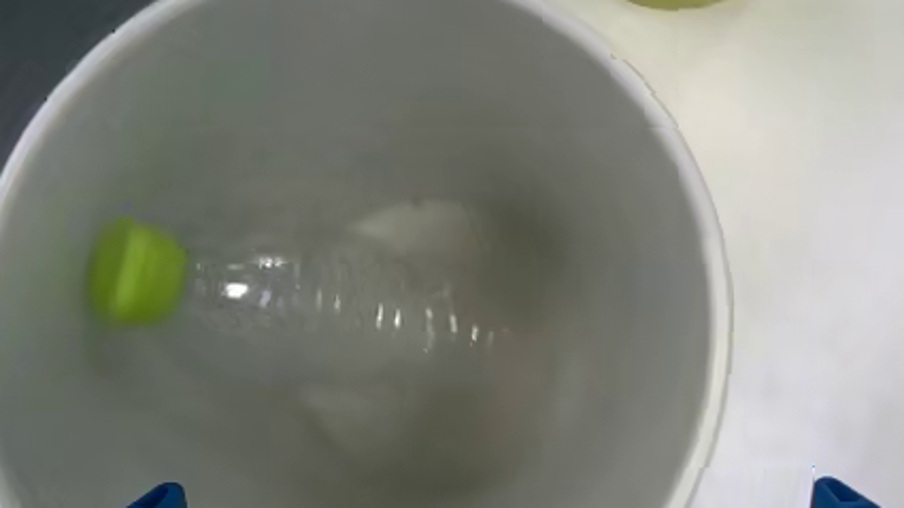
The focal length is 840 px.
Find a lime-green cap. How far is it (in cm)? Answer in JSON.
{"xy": [137, 273], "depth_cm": 27.9}
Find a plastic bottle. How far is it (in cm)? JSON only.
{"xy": [317, 307], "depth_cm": 39.9}
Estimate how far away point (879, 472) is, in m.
0.433
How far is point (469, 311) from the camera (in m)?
0.415
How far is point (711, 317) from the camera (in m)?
0.219
